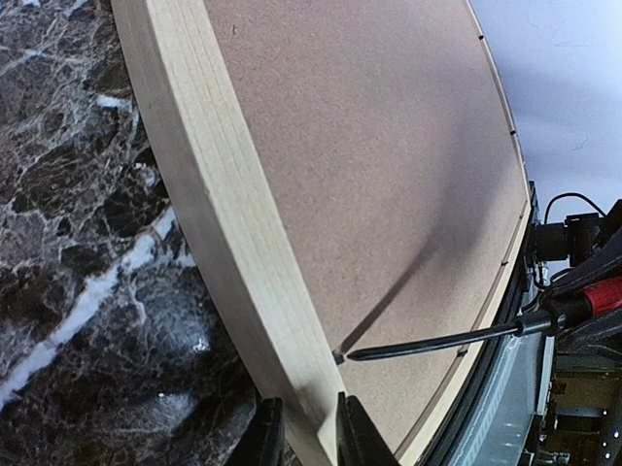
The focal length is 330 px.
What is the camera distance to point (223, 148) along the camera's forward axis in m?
0.082

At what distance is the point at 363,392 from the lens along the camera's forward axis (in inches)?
4.94

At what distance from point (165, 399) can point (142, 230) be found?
0.051 m

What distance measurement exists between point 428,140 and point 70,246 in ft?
0.596

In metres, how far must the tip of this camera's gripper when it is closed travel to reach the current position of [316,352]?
0.019

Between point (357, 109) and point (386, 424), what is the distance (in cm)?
14.4

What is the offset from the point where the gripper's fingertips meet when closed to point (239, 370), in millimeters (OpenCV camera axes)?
(-24, -8, 13)

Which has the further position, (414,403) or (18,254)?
(414,403)

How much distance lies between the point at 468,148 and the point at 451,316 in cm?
13.2

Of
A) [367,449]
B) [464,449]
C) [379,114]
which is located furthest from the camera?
[464,449]

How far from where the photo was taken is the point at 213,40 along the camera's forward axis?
81 mm

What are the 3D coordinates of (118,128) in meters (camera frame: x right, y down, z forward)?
(-0.054, -0.031, 0.084)

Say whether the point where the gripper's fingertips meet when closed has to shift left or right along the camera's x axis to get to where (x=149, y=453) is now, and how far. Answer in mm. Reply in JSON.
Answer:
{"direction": "left", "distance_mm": 50}

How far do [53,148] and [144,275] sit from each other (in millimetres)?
45

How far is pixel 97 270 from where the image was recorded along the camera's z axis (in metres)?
0.078

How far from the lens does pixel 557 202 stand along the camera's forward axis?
1.937ft

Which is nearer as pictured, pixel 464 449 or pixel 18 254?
pixel 18 254

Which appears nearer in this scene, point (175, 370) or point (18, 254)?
point (18, 254)

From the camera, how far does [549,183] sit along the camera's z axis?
586mm

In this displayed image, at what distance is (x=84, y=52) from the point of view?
0.248 feet

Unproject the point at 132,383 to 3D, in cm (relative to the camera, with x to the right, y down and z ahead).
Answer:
(-4.9, 4.3, 8.1)

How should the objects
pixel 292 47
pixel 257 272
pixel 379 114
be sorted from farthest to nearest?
pixel 379 114 > pixel 292 47 > pixel 257 272

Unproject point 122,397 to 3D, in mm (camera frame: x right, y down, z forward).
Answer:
(-51, 47, 78)

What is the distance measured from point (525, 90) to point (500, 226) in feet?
1.506

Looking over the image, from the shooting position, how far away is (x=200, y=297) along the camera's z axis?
0.325 feet

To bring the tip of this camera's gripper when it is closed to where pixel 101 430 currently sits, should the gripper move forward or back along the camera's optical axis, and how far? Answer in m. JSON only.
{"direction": "back", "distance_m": 0.021}

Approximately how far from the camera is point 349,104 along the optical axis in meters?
0.133
